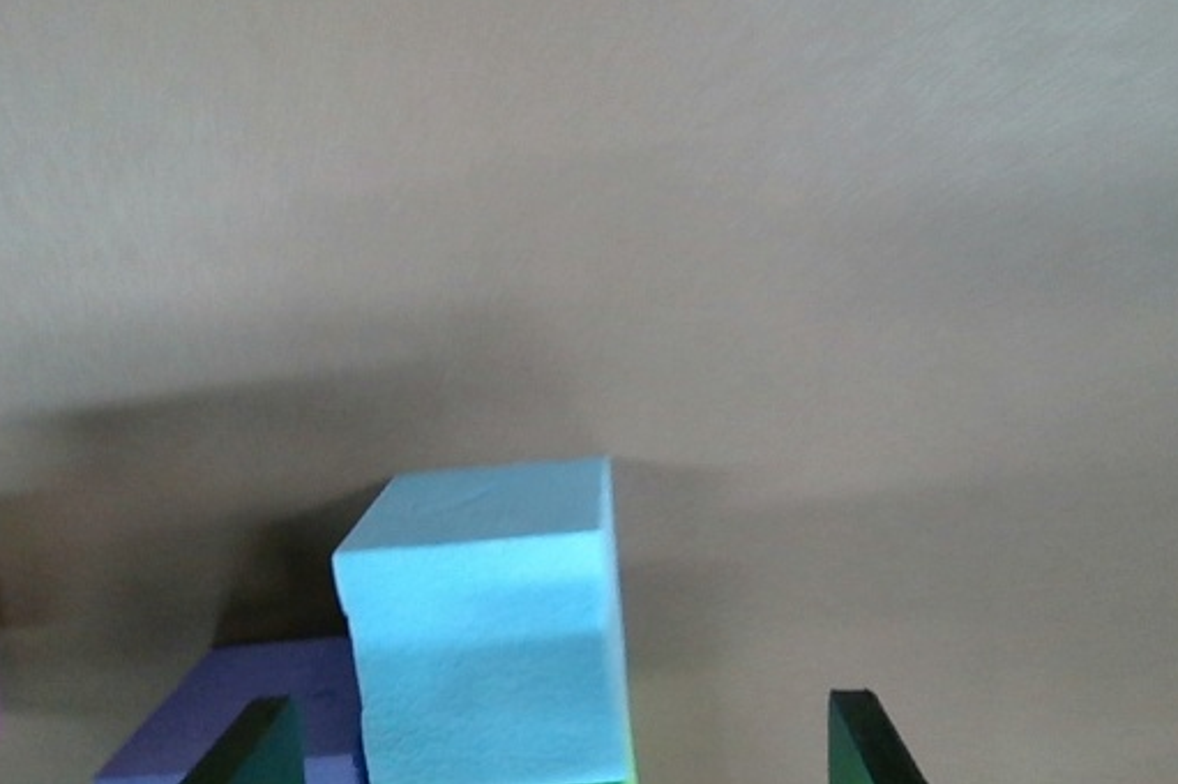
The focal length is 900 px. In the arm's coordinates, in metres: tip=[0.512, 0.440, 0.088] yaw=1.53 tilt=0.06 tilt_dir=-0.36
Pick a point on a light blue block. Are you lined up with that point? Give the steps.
Light blue block: pixel (478, 593)
Where the gripper would land: (576, 641)
Offset right in the picture ≈ -0.020 m
Offset up in the picture ≈ 0.011 m
Picture right, in the arm's axes = (cos(yaw), sin(yaw)) = (cos(1.53), sin(1.53)) = (0.041, 0.999)
Picture up, in the arm's axes = (-sin(yaw), cos(yaw)) = (-0.999, 0.041)
Move = offset right * picture right + offset up * picture up = -0.020 * (0.041, 0.999) + 0.011 * (-0.999, 0.041) = (-0.012, -0.020) m
Goal = tip + move = (0.512, 0.440) + (-0.012, -0.020) = (0.500, 0.420) m
Distance to move = sqrt((-0.012)^2 + (-0.020)^2) = 0.023 m
Lined up (within 0.02 m)? 0.023 >= 0.02, so no
